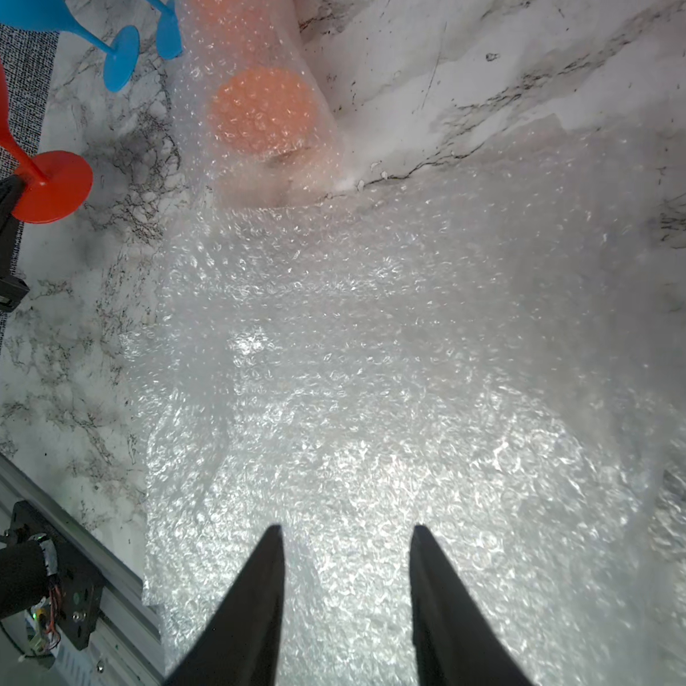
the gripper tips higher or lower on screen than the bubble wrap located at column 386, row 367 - lower
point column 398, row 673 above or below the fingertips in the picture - below
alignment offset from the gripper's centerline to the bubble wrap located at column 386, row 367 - right by 22 millimeters; down by 37 millimeters
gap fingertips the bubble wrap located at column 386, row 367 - 149 millimeters
